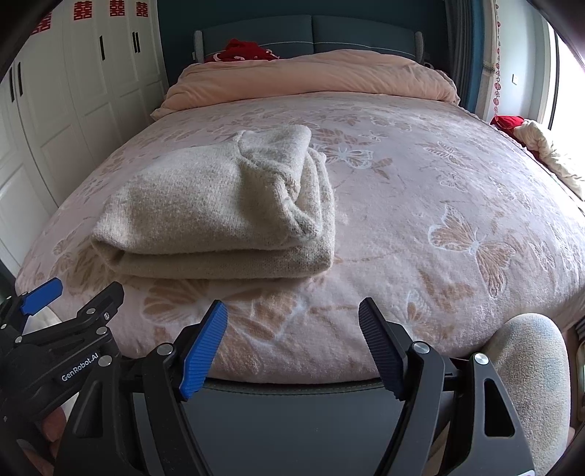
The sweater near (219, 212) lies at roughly 17 cm from the camera.
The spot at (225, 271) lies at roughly 18 cm from the camera.
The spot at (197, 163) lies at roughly 21 cm from the camera.
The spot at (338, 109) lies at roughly 59 cm from the camera.
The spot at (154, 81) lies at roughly 136 cm from the camera.
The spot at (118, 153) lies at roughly 55 cm from the camera.
